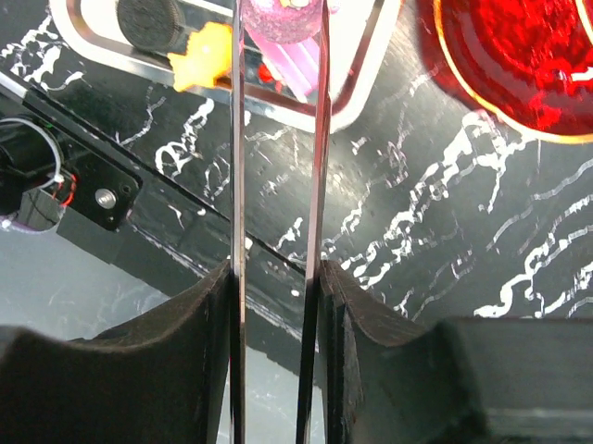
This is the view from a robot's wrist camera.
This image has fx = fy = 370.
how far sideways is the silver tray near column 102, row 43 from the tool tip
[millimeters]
left: 147 millimeters

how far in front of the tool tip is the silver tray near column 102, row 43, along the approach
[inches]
8.8 inches

